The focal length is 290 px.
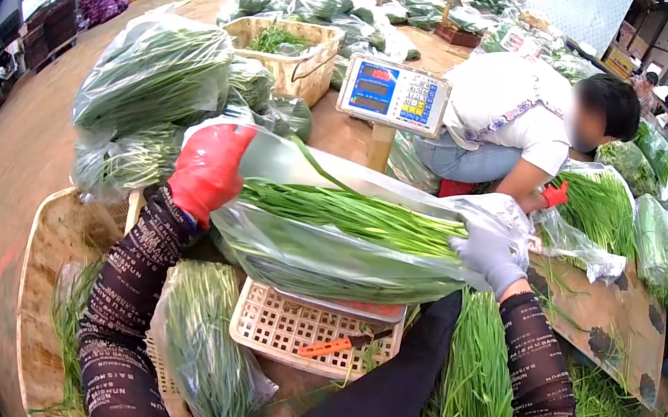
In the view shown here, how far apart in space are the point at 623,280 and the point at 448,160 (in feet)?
3.12

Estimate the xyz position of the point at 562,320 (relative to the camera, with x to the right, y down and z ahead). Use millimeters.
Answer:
(722, 358, 644)

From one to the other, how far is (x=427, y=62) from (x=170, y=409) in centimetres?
219.2

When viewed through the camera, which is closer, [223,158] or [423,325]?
[223,158]

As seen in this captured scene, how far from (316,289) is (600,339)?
1.01 m

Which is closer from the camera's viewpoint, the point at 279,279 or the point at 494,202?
the point at 494,202

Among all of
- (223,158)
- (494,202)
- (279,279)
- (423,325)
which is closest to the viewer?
(223,158)

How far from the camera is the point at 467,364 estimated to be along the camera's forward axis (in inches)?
22.85

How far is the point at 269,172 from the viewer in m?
0.88

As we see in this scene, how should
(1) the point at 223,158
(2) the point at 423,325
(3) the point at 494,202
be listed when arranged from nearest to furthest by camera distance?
(1) the point at 223,158, (3) the point at 494,202, (2) the point at 423,325

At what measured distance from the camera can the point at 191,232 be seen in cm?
27.4

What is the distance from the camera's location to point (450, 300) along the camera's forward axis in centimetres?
67.7

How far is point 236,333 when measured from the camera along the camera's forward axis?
580 mm

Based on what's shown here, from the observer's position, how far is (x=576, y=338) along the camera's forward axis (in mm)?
609

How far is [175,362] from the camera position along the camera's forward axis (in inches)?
20.18

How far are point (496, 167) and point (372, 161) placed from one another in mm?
387

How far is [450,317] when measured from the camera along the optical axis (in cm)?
63.1

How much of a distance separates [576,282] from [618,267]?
0.775 feet

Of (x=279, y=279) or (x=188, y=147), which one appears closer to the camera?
(x=188, y=147)

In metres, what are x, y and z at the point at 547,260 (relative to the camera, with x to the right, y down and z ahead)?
(0.723, 0.173, 0.767)

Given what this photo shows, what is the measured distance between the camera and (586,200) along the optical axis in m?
0.72

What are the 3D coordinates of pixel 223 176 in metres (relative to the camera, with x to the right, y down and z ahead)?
(-0.124, -0.036, 0.303)

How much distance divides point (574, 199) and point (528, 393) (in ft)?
2.85
